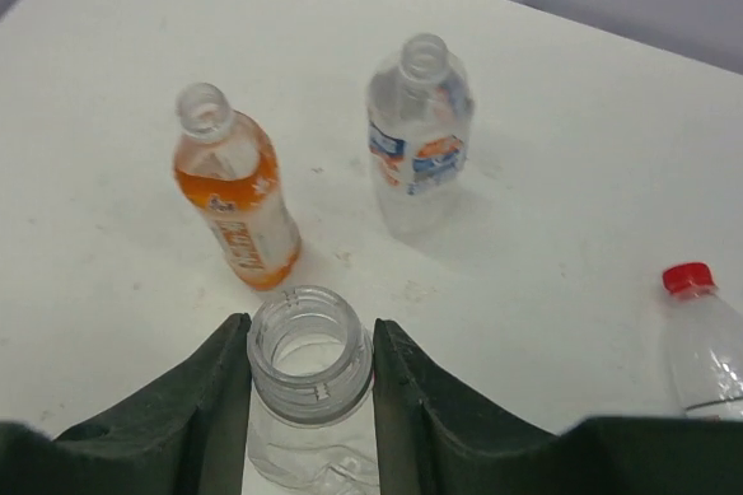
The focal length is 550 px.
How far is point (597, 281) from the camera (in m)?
0.461
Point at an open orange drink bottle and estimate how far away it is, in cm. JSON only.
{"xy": [239, 215], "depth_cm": 35.3}
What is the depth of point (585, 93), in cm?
53.5
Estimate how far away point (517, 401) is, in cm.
42.8
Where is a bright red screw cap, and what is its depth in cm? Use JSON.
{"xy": [688, 279], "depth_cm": 41.4}
